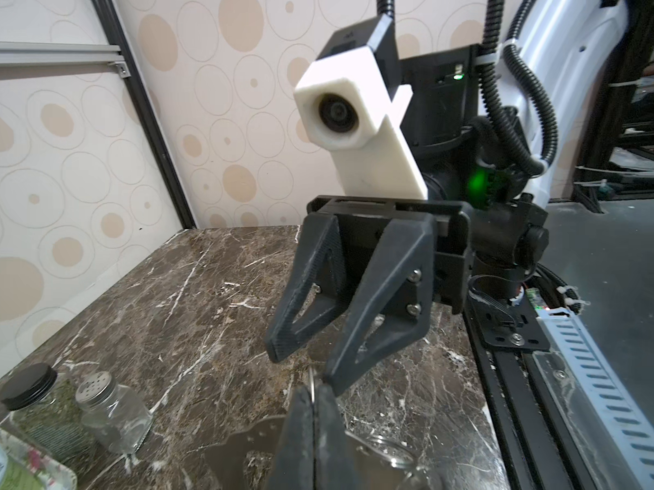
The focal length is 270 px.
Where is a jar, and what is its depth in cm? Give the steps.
Pixel: (116, 415)
Edge pixels: (83, 383), (142, 441)
Size in pixels = sqrt((142 - 83)**2 + (441 - 383)**2) = 83 px
Real size ~ 9.2 cm
Distance from the camera = focal length * real size / size in pixels = 270 * 9.2 / 83 = 29.9 cm
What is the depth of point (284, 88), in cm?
63.5
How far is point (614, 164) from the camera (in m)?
0.65
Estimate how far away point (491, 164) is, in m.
0.22
